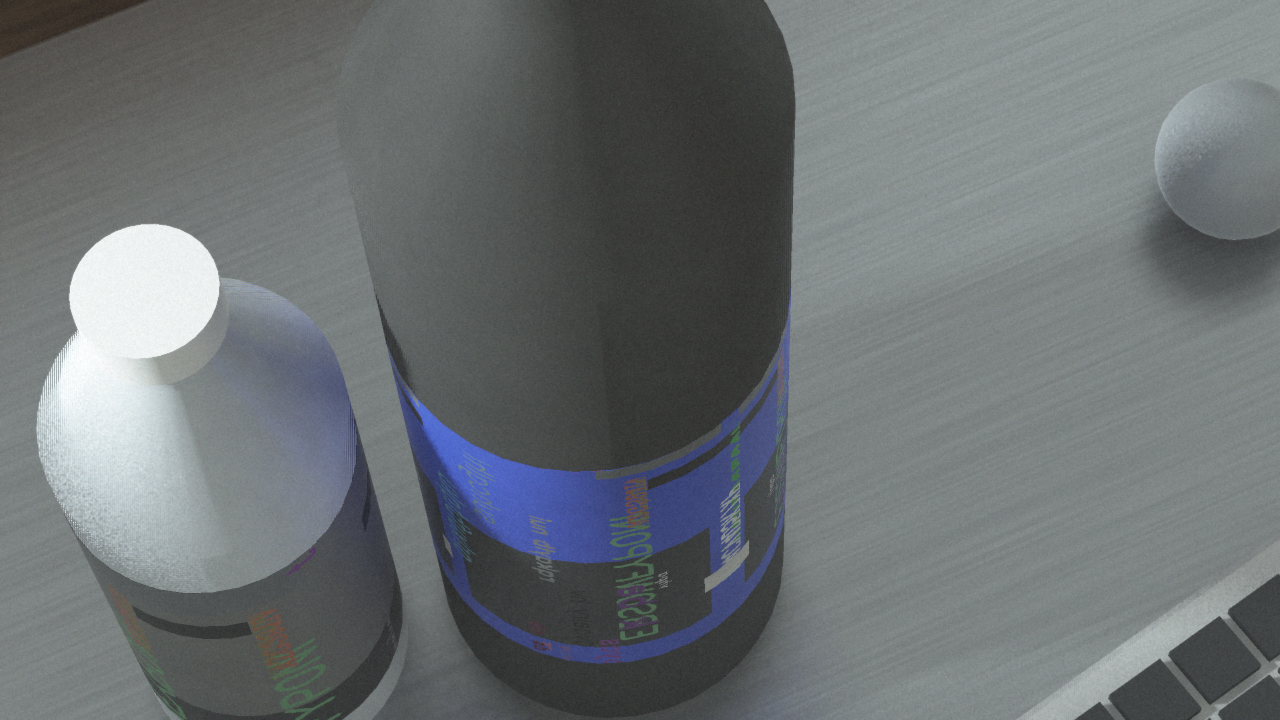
### What's the distance to the ball near (1223, 158) from the camera position?
[a] 1.780 meters
[b] 3.878 meters
[c] 0.817 meters
[c]

### What's the distance to the point at (720, 22) from the camera position?
[a] 0.583 meters
[b] 1.013 meters
[a]

### What's the distance to the bottle near (220, 489) from the camera position?
[a] 0.663 meters
[b] 1.094 meters
[a]

### What's the distance to the point at (624, 301) from the camera position?
[a] 0.876 meters
[b] 0.591 meters
[b]

### What's the distance to the point at (552, 486) from the camera position?
[a] 0.330 meters
[b] 0.667 meters
[b]

